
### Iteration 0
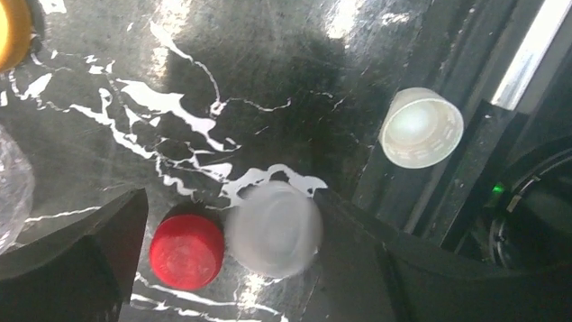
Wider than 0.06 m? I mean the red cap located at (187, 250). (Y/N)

N

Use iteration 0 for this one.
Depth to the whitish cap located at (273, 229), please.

around 0.170 m


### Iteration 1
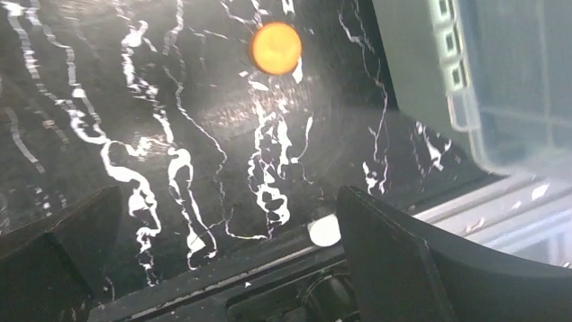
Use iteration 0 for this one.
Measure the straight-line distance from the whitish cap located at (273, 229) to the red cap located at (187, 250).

around 0.038 m

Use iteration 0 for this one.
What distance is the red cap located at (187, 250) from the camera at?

around 0.161 m

